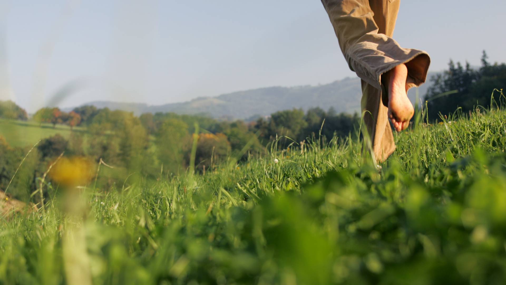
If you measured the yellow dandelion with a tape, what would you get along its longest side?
3.8 cm
